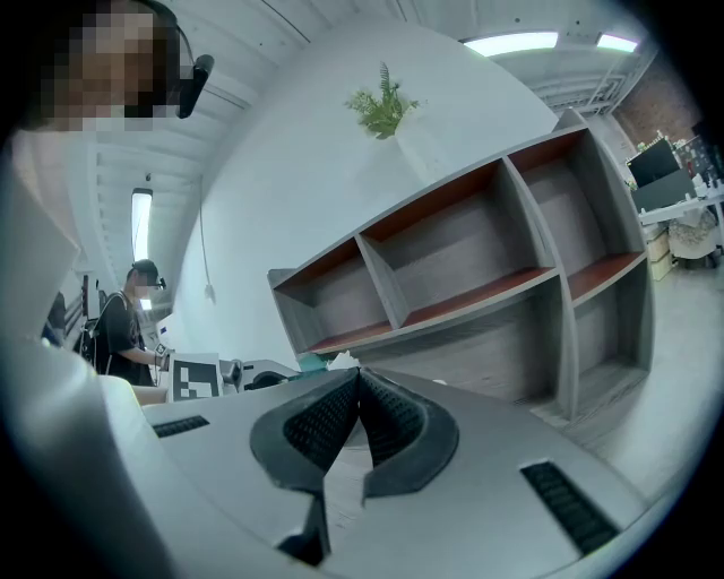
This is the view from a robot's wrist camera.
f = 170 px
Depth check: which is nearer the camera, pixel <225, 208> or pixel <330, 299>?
pixel <330, 299>

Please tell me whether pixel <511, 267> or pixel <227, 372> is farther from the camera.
pixel <511, 267>

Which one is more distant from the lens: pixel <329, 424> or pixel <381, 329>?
pixel <381, 329>

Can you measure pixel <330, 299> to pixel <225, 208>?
around 99.8 centimeters

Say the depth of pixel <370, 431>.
around 9.0 centimeters

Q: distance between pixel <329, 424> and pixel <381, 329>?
around 30.2 centimeters

